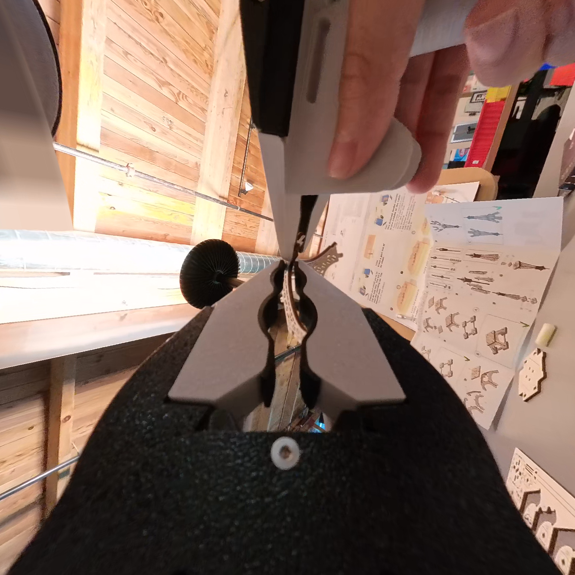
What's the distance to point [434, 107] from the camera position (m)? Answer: 0.11 metres.
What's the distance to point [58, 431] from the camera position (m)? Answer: 2.09 metres.
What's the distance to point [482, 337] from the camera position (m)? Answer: 0.37 metres.
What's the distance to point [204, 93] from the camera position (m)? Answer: 2.63 metres.
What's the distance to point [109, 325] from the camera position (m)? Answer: 1.86 metres.
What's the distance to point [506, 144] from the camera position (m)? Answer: 1.43 metres.
